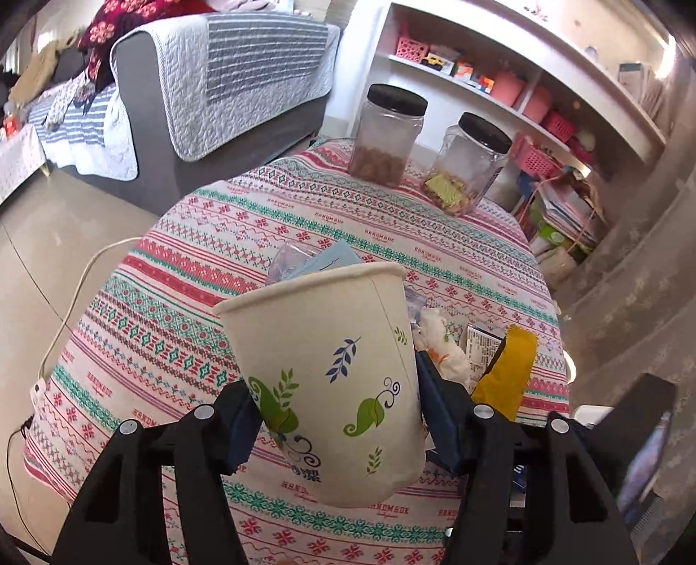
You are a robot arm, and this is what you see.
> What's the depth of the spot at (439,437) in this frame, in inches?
It's roughly 3.0 in from the lens.
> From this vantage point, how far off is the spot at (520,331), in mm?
Somewhere near 231 mm.
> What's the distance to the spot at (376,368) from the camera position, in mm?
Approximately 75 mm.
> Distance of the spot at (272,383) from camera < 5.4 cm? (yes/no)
No
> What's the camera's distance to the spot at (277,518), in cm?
Approximately 15.0 cm.
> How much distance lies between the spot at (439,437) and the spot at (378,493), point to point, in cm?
roughly 3.0 cm
